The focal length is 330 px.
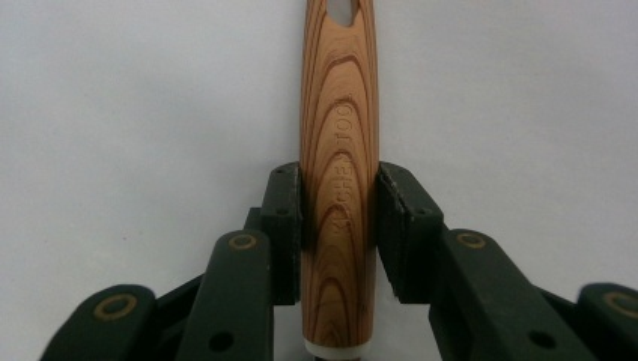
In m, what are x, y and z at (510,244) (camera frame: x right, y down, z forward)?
(0.063, 0.021, 0.106)

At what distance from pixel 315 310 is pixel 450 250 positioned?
1.45 inches

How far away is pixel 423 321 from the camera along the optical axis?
0.109 metres

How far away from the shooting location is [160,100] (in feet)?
0.340

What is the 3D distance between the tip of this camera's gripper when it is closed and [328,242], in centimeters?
3.3

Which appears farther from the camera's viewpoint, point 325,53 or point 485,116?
point 485,116

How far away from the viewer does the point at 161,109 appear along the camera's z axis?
0.341ft

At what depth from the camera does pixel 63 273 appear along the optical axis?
0.359ft

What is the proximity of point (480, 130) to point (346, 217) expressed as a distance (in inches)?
2.20

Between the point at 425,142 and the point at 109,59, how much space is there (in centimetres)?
10.4

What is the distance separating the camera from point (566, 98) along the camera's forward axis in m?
0.102

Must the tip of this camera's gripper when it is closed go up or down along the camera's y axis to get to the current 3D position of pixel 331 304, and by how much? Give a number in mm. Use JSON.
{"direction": "down", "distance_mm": 22}

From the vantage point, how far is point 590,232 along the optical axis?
0.347 ft

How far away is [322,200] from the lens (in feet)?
0.268

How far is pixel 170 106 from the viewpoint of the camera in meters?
0.104

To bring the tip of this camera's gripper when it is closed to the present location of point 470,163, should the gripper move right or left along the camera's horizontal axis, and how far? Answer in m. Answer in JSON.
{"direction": "right", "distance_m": 0.040}

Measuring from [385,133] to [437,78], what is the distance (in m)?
0.023

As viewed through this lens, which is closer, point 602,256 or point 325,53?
point 325,53

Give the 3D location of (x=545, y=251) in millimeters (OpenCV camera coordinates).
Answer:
(75, 23, 107)

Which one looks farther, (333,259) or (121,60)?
(121,60)

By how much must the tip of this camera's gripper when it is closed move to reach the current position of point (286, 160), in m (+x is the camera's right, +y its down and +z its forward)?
(-0.019, -0.015, -0.007)

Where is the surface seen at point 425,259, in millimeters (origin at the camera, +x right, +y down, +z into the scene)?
(24, 17, 72)

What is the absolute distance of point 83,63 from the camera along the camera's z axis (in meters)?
0.103

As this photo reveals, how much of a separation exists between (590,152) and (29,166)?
0.182m
